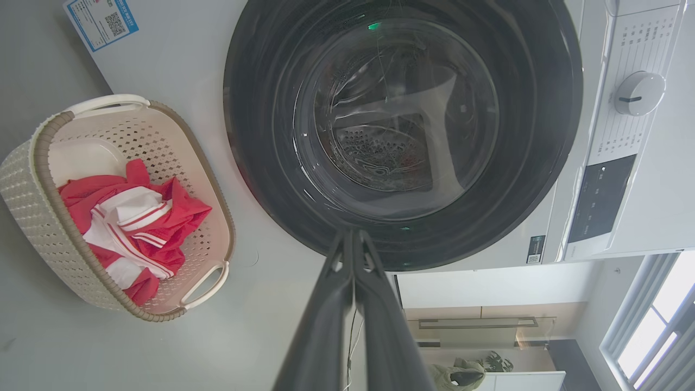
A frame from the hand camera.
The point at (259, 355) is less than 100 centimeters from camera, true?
Yes.
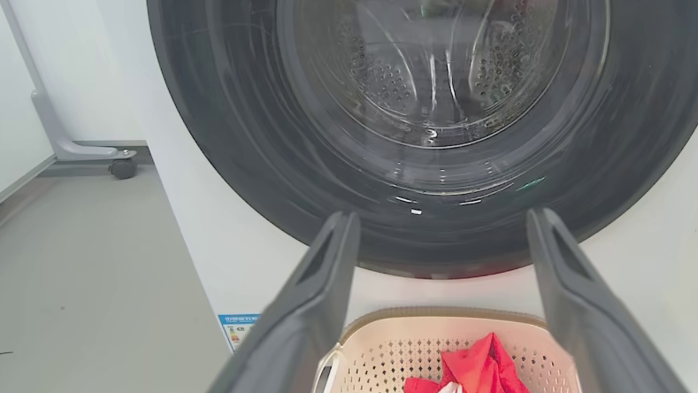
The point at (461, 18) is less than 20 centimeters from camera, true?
No.
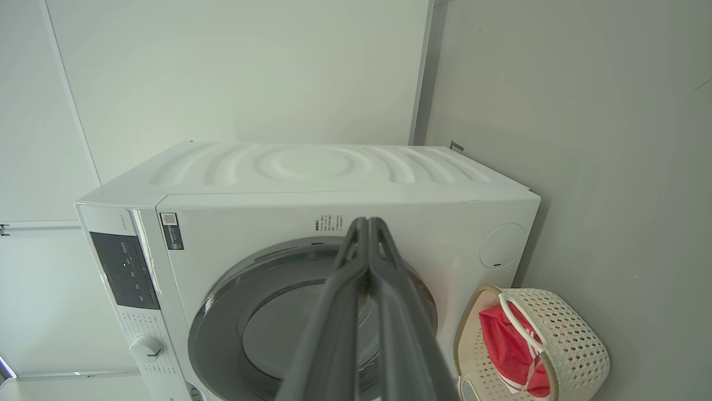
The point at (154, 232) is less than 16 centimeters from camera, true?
No.
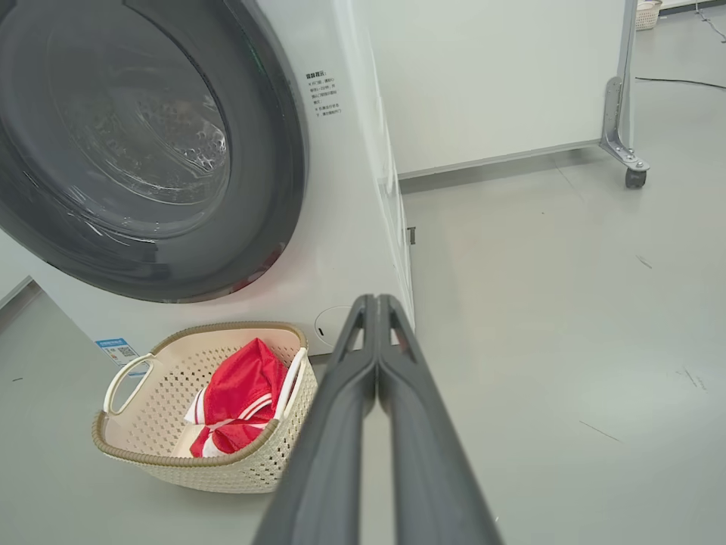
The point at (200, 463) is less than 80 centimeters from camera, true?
Yes.
